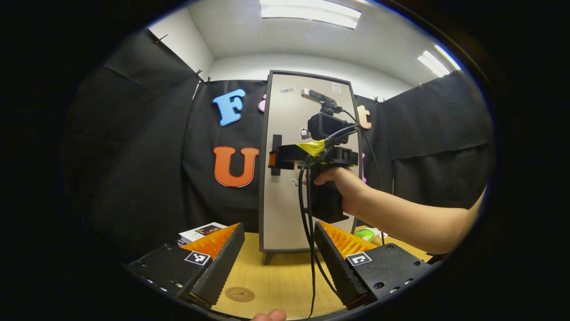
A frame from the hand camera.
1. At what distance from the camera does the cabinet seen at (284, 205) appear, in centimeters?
46.8 centimeters
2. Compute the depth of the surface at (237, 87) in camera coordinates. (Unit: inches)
40.3 inches
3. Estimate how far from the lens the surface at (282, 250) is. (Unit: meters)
0.439 meters
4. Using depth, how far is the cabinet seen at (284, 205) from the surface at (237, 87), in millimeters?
1126 millimeters
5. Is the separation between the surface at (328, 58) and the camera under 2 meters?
yes
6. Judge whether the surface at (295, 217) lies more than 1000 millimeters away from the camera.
no
